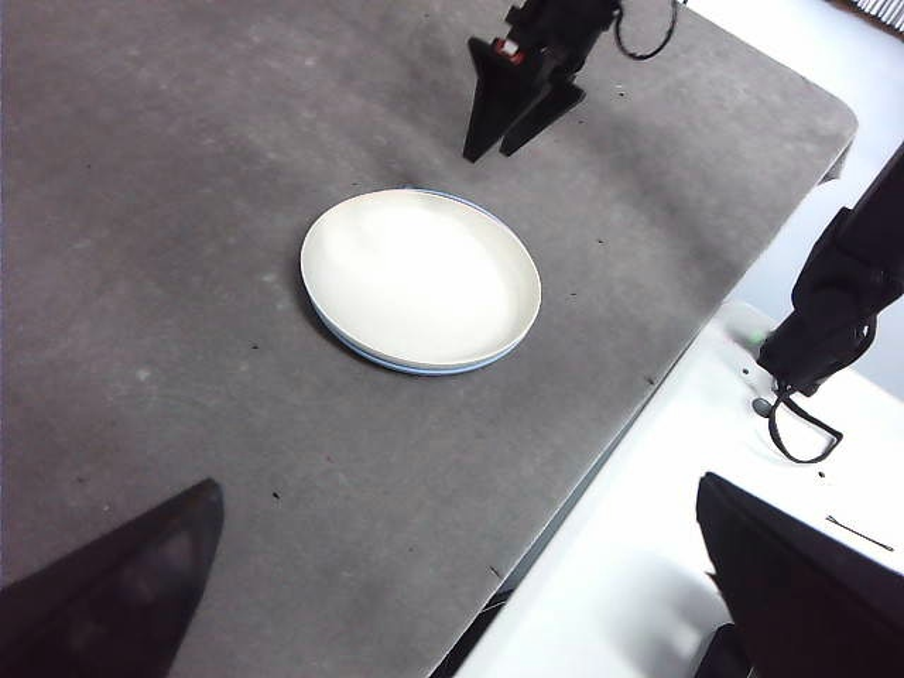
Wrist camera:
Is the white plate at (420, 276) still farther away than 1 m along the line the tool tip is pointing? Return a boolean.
False
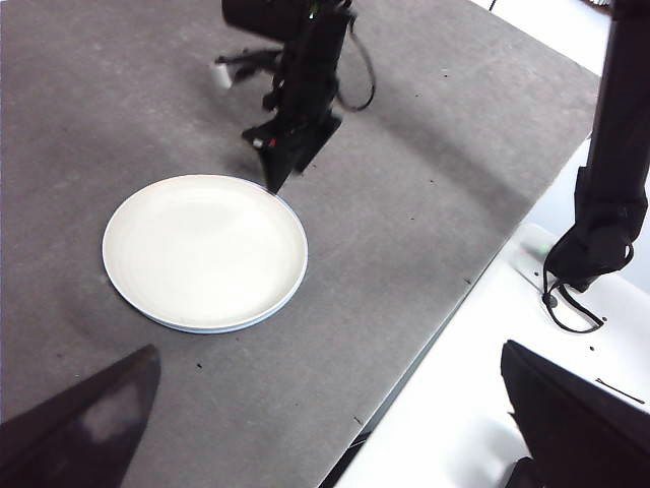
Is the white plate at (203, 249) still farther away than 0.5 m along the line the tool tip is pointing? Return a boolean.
False
